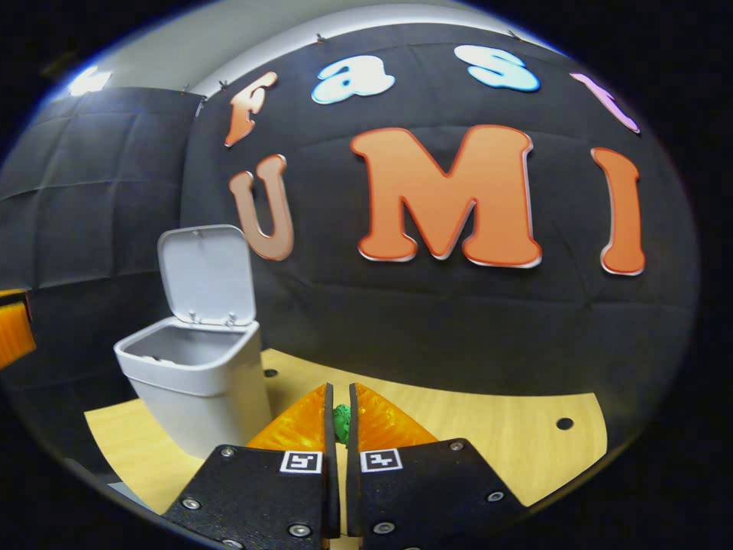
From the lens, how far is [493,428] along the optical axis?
14.93 inches

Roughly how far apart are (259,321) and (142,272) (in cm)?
61.1

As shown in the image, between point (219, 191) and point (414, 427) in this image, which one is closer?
point (414, 427)

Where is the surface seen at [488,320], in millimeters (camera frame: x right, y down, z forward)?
(253, 102, 451)

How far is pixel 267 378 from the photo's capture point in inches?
22.99

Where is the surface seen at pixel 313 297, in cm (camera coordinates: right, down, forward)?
(-13.6, 6.6, 61.6)

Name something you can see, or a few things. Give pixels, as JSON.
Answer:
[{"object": "green scrap", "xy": [342, 422]}]

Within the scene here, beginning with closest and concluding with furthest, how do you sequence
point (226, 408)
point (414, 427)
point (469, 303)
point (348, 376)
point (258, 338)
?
1. point (414, 427)
2. point (226, 408)
3. point (258, 338)
4. point (469, 303)
5. point (348, 376)

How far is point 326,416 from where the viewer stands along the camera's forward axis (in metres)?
0.093

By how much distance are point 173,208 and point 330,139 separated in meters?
0.828

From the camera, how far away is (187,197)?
2.511 ft

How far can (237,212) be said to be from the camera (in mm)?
659

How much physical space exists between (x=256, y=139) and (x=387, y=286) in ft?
2.048

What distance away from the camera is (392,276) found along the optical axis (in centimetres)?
51.2

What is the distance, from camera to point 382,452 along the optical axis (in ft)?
0.201

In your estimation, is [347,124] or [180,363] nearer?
[180,363]

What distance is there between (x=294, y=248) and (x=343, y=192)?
0.688 ft

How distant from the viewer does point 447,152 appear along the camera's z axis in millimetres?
398
